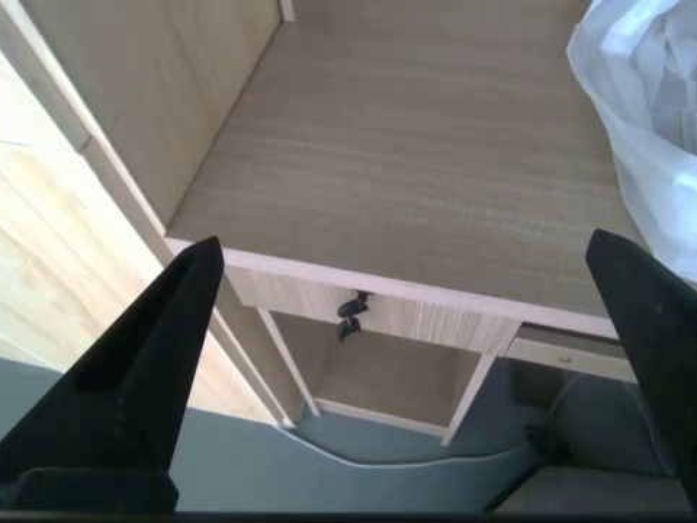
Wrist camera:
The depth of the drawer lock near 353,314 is 45 centimetres.
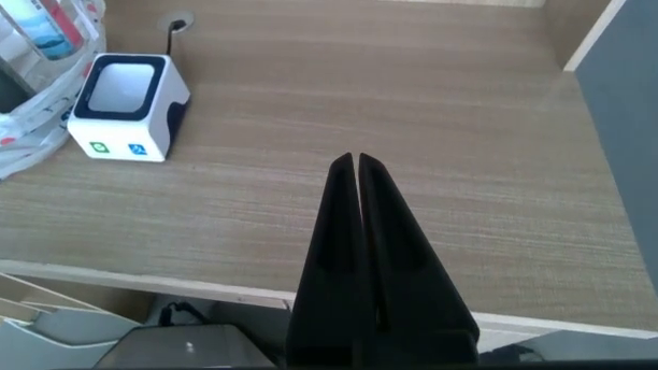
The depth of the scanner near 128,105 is 38 centimetres.
